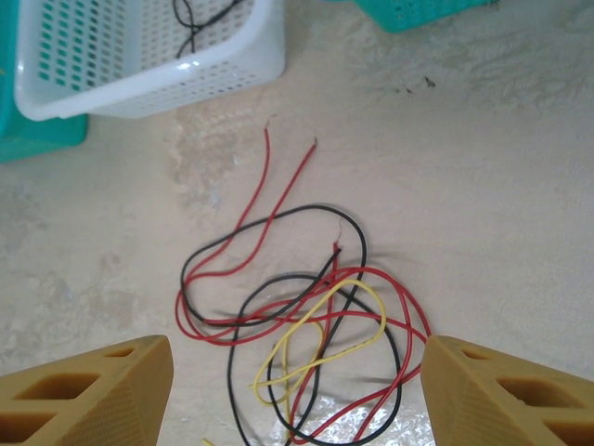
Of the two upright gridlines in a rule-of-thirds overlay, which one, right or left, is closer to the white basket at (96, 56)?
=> Left.
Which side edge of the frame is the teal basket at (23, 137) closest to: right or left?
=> Left.
